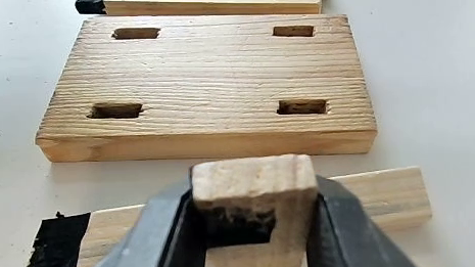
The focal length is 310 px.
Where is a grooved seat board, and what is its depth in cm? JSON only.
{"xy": [196, 86], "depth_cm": 22.7}
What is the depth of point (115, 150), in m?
0.215
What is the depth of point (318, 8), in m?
0.297
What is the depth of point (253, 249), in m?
0.087
